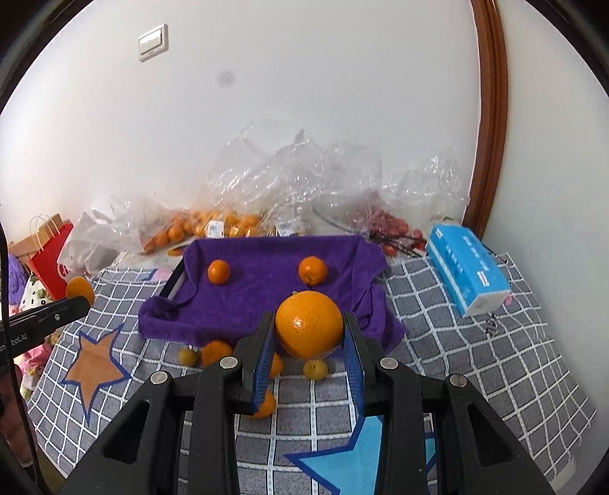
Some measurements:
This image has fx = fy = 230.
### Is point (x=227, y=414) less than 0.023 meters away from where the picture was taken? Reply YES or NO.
NO.

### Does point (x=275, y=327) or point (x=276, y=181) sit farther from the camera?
point (x=276, y=181)

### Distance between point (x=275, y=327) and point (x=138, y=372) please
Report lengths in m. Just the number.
0.285

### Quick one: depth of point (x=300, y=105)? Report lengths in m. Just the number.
0.414

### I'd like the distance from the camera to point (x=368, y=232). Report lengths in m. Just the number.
0.418

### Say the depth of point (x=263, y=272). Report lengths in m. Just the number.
0.392

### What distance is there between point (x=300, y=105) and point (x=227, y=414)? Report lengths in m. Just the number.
0.513

